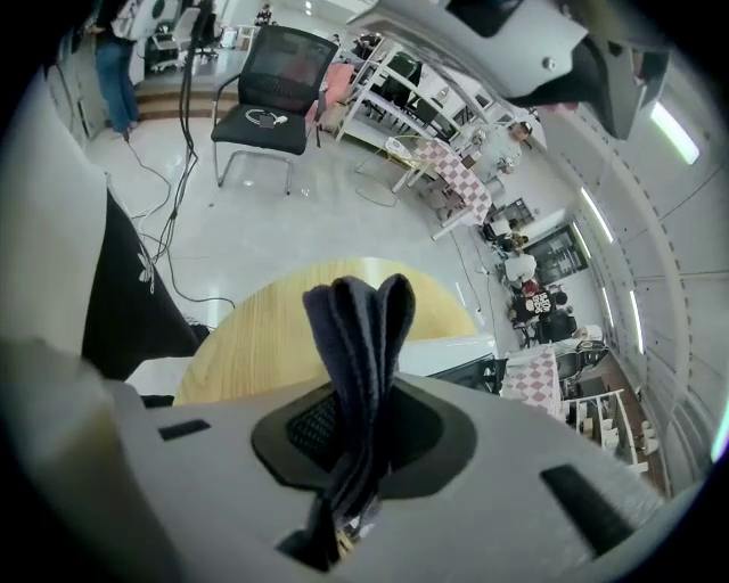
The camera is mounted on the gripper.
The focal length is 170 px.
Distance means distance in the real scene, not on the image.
Going straight from the spot at pixel [209, 313] to the spot at pixel [253, 356] covers 80.1 cm.
The distance from the camera to the spot at pixel [219, 237] is 75.9 cm.
The 3D distance between the spot at pixel [313, 270] and the spot at pixel [379, 159] comes to 248.5 cm.
From where the picture was taken, the spot at pixel [502, 182] is about 418.5 cm away.
From the lens, the spot at pixel [379, 159] is about 200.2 cm away.
